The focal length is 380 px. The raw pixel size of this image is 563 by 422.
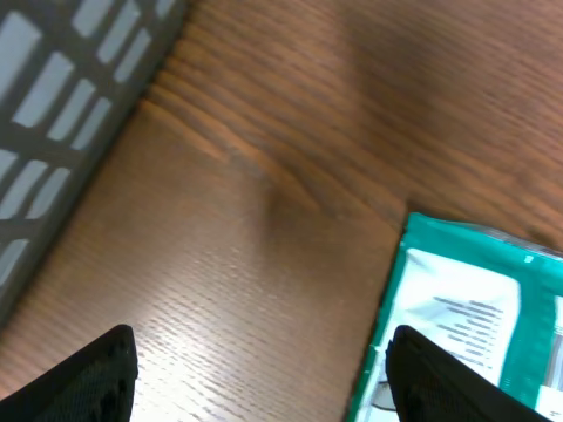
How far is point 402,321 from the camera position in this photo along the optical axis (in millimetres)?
204

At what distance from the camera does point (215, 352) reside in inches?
8.30

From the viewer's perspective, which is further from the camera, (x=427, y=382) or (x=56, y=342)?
(x=56, y=342)

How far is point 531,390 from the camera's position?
7.78 inches

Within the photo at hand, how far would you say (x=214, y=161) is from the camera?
22.1 cm

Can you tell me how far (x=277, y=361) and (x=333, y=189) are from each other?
10.2 centimetres

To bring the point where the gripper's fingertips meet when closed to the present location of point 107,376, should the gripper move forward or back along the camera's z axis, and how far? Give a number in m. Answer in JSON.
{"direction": "back", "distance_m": 0.018}

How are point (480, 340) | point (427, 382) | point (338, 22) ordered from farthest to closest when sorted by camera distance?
point (338, 22), point (480, 340), point (427, 382)

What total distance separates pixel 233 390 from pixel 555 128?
23.9 centimetres

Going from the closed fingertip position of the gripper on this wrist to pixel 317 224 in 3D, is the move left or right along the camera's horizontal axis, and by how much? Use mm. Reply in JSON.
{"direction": "right", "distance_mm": 26}

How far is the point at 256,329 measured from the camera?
0.698ft

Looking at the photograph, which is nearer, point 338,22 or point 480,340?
point 480,340

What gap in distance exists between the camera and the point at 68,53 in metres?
0.13

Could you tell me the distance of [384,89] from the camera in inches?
9.00

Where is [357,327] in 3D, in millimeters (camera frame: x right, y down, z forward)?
(42, 65, 215)

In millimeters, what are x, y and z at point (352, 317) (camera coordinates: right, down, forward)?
(39, 59, 215)

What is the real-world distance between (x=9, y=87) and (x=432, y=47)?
0.22 m

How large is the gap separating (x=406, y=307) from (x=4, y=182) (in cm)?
19.1

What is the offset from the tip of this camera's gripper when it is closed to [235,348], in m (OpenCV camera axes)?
(-0.020, 0.043, 0.116)

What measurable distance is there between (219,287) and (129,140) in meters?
0.10

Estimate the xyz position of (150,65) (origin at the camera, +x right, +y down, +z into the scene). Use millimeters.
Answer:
(-72, -80, 205)

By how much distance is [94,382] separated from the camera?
7.1 centimetres

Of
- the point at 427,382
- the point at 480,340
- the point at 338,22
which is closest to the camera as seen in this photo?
the point at 427,382

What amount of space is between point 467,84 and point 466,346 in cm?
14.8

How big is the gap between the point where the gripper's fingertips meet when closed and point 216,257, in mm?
125

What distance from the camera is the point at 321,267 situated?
217 mm
